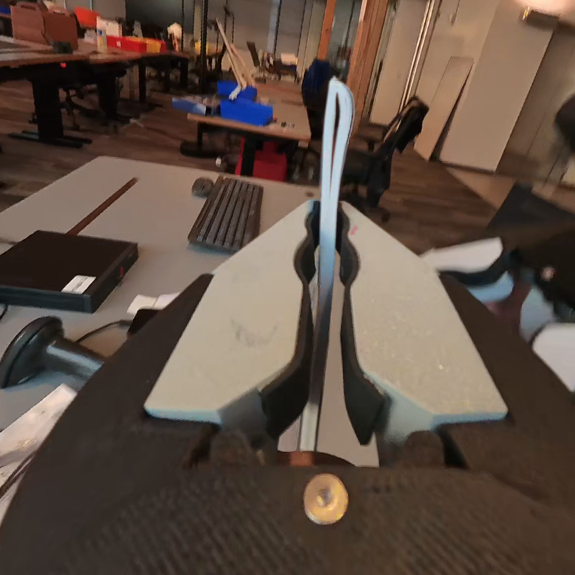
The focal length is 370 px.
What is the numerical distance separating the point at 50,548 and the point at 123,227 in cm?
90.8

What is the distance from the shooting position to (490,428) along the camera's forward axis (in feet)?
0.205

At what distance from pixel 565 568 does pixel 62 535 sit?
0.209ft

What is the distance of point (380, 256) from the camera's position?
99 millimetres

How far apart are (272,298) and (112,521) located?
0.157ft

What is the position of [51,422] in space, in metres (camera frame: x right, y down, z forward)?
(-0.250, 0.138, 0.463)

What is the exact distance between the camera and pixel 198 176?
1220mm

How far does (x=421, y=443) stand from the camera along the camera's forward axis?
0.201 ft

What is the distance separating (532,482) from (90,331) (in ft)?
2.121

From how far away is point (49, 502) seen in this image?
62 mm

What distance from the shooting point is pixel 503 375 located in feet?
0.226

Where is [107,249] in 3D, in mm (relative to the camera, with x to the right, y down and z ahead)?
(-326, -82, 733)

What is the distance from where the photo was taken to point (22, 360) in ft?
1.607

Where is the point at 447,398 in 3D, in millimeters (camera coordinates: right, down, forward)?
(29, 19, 67)

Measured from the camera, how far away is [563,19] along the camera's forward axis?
13.295 ft

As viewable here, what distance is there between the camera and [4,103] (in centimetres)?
415.5
